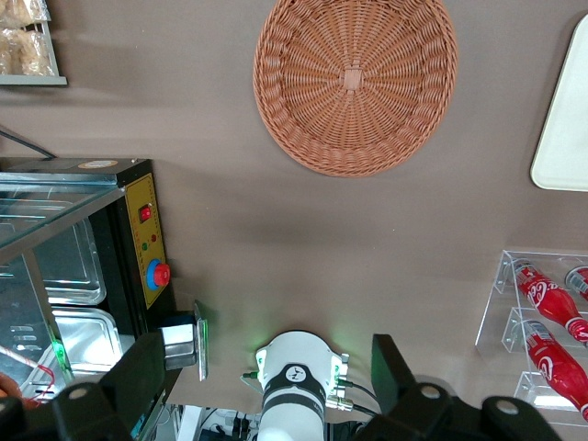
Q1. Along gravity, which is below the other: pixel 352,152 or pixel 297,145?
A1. Pixel 352,152.

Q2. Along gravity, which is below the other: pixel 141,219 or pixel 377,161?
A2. Pixel 377,161.

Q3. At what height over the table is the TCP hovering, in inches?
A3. Around 19.3 inches.

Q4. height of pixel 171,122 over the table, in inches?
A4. Around 0.0 inches.

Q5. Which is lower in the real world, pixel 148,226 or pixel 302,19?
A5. Pixel 302,19.

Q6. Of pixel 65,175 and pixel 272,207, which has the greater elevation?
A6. Pixel 65,175.

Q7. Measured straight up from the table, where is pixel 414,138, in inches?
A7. Around 1.8 inches.

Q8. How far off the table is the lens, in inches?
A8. Around 24.4 inches.

